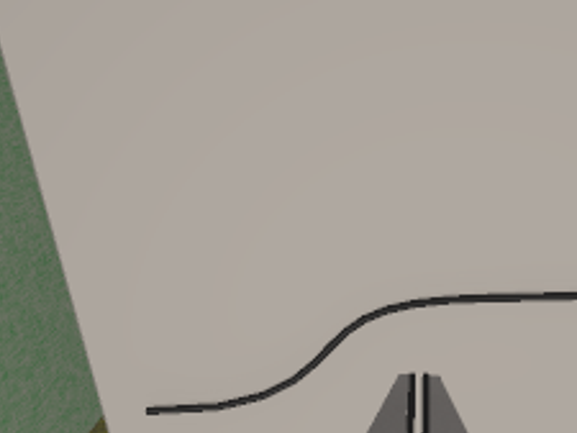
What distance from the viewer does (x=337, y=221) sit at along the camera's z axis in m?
0.33

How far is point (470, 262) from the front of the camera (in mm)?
326

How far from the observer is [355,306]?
341 millimetres

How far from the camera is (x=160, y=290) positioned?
0.35 metres

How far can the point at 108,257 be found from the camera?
355 mm
